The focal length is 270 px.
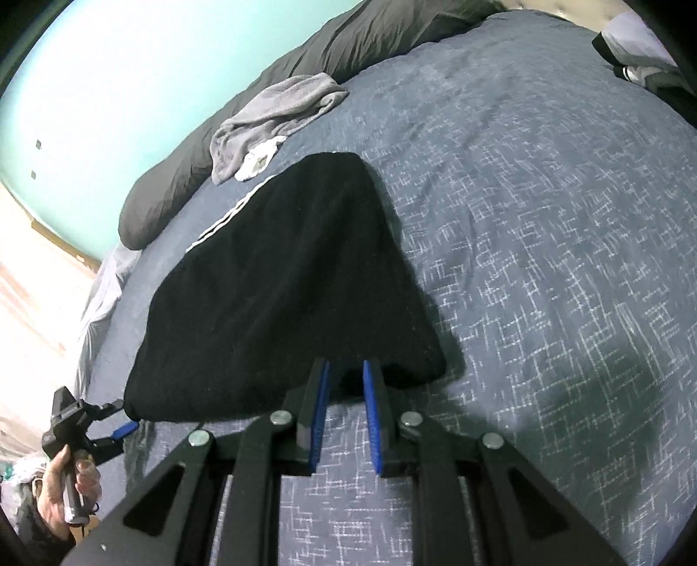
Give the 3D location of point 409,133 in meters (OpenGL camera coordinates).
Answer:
(0.074, 0.198, -0.269)

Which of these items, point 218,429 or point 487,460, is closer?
point 487,460

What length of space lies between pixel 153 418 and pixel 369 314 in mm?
307

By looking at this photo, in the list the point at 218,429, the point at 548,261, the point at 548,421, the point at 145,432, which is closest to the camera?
the point at 548,421

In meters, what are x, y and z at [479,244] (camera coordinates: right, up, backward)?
(0.088, 0.036, -0.160)

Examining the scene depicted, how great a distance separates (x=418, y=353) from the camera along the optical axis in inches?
5.24

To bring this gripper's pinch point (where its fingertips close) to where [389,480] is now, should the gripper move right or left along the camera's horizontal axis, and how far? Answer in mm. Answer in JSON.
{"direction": "right", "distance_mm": 21}

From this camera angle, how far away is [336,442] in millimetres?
148

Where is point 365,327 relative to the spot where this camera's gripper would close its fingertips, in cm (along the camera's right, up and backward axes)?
(0.9, 2.0, -2.5)

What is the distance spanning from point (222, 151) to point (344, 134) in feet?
1.492

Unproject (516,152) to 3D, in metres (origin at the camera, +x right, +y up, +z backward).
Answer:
(0.147, 0.127, -0.172)

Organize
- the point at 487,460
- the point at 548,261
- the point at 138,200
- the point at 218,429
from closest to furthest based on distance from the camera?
the point at 487,460 → the point at 548,261 → the point at 218,429 → the point at 138,200

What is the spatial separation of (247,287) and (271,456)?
218mm

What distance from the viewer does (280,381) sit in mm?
162

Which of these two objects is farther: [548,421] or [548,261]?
[548,261]

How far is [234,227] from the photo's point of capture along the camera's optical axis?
1.097 feet

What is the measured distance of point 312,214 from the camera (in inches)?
9.23

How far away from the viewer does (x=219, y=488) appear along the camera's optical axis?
0.058m

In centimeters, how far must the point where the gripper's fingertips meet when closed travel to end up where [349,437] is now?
4.9

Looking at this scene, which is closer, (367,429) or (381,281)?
(367,429)

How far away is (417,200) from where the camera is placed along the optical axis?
210 mm

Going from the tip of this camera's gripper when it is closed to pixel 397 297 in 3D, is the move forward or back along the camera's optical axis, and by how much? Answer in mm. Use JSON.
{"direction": "forward", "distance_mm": 28}

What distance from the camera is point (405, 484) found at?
110 mm

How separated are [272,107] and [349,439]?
2.397 feet

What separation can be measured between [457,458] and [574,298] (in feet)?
0.360

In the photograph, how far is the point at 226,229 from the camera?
0.345 meters

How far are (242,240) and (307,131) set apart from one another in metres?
0.353
